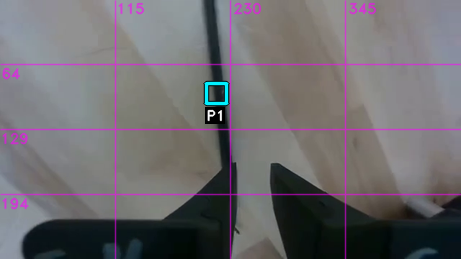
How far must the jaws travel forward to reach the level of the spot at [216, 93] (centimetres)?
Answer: ~1.9 centimeters.
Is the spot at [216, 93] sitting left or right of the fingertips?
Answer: Left.
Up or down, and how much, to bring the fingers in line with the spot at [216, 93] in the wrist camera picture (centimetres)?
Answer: 3.2 centimeters up.
